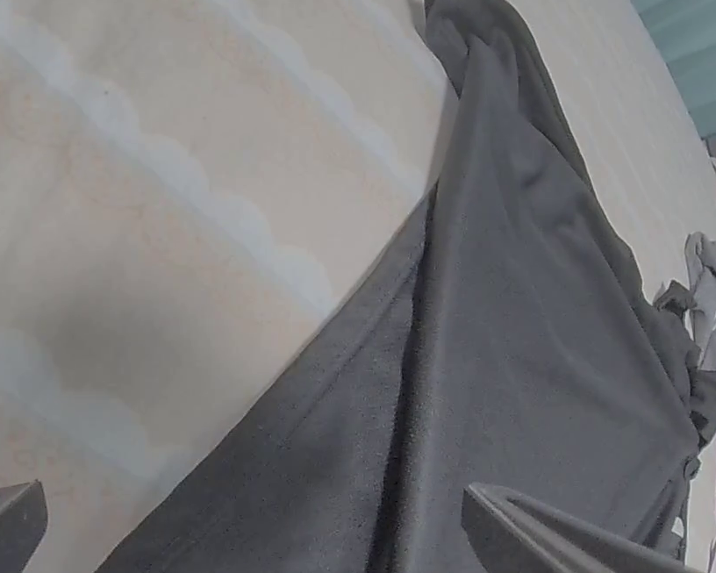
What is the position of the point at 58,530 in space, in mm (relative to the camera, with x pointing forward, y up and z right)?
(93, -66, -75)

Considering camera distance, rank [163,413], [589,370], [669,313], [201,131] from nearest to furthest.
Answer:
1. [163,413]
2. [201,131]
3. [589,370]
4. [669,313]

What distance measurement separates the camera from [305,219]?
164 millimetres

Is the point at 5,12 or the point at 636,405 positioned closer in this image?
the point at 5,12

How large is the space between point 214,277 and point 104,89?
0.07 metres

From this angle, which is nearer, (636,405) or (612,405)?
(612,405)

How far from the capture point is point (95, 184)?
0.11m

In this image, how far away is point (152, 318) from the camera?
0.395ft

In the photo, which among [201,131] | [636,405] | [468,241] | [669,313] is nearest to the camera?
[201,131]

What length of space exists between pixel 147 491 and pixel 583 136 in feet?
1.37

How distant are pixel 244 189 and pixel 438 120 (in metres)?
0.13

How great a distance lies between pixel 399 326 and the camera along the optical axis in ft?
0.58

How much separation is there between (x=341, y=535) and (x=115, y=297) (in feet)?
0.35

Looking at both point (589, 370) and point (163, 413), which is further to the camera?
point (589, 370)

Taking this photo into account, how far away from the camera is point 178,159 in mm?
134

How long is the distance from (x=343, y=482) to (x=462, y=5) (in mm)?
248

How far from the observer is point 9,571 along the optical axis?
0.06m

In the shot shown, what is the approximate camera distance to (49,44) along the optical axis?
10.8cm

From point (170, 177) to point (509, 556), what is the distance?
0.13 meters

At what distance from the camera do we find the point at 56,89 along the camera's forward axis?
10.9cm

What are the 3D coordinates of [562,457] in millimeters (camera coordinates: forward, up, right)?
(256, -99, 123)

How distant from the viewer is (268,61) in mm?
165

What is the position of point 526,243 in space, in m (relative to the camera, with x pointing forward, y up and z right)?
(0.251, 0.023, 0.093)
